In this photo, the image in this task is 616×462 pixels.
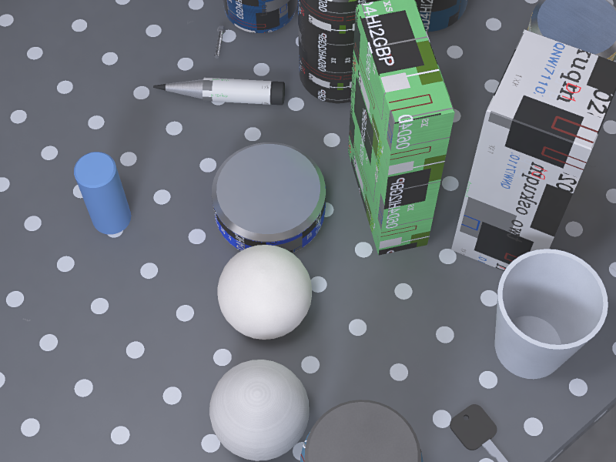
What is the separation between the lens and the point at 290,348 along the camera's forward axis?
0.779 m

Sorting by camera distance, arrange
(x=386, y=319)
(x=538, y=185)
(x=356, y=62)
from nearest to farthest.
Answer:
(x=538, y=185) → (x=356, y=62) → (x=386, y=319)

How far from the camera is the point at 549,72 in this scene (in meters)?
0.660

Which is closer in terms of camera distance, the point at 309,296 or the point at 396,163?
the point at 396,163

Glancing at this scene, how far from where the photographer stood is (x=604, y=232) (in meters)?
0.821

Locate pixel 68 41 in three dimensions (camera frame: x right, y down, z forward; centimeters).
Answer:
(-20.1, -15.9, 90.7)

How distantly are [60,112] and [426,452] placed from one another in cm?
39.7

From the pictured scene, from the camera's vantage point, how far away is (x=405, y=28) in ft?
2.247

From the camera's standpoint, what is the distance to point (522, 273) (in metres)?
0.733

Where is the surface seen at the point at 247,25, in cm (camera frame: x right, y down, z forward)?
(-5.0, -17.0, 89.6)

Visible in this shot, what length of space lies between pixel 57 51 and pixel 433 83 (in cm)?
37.6

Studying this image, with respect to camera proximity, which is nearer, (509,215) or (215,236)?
(509,215)

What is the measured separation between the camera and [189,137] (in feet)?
2.829

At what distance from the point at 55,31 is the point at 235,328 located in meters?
0.327

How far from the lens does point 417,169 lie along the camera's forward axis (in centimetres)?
70.9

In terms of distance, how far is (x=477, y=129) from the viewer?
0.864 metres

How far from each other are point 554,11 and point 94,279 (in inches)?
15.24

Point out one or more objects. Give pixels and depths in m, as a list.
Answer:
- marker (230,90): 0.862 m
- ball (259,410): 0.690 m
